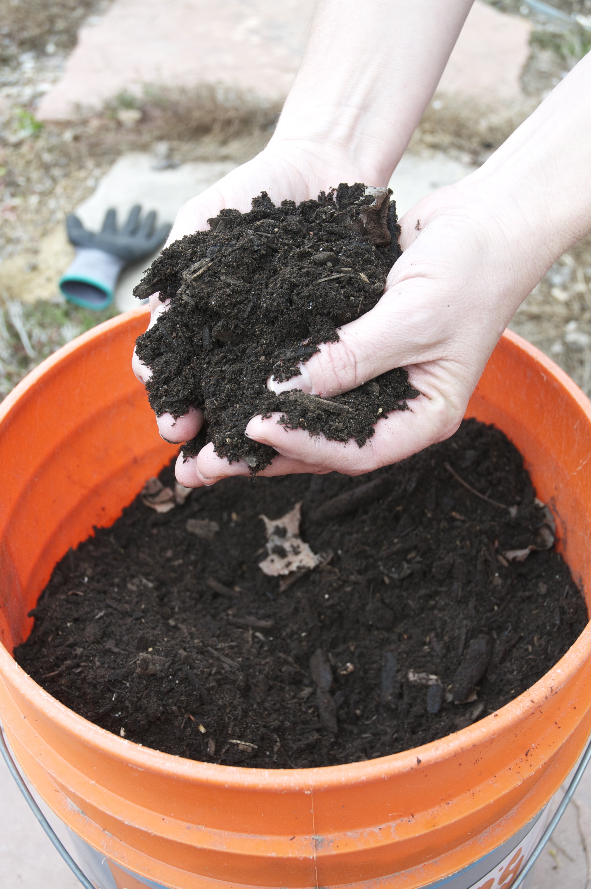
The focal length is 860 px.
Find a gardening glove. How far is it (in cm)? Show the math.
Position in the image: (107, 255)
Endpoints: (64, 295), (153, 211)
Apparent size = √((153 − 64)² + (295 − 211)²) = 122 px
Real size ≈ 13.5 cm
Depth = focal length × real size / apparent size = 860 × 13.5 / 122 = 95.2 cm
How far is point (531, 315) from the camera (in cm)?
89.8
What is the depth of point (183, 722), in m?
0.45
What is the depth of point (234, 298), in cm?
43.5
